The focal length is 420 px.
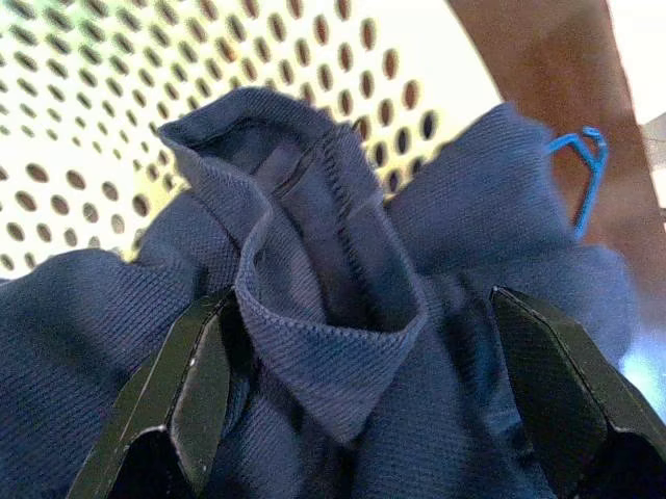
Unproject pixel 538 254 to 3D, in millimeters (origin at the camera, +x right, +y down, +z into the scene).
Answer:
(58, 3, 115)

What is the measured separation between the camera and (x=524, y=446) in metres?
0.093

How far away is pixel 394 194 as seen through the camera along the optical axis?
124 millimetres

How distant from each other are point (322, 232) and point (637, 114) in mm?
361

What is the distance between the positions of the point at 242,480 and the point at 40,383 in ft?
0.152

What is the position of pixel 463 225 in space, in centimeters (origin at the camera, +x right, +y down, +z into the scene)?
(3.8, -0.5, 11.9)

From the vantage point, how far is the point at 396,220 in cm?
11.9

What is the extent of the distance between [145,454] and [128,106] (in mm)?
157

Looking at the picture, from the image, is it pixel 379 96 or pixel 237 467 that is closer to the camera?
pixel 237 467

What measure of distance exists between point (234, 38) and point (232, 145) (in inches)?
2.11

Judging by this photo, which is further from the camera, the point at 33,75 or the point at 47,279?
the point at 33,75

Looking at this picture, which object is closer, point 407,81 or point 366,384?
point 366,384

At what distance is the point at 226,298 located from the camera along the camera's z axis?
9.3 centimetres

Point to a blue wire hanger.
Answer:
(594, 177)

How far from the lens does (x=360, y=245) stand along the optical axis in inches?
4.33

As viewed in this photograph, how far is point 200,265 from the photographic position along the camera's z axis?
10.3 centimetres

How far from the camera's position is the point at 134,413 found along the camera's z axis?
0.066m

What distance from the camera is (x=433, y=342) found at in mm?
98

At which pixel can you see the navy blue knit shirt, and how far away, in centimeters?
[313, 261], 11.4 centimeters
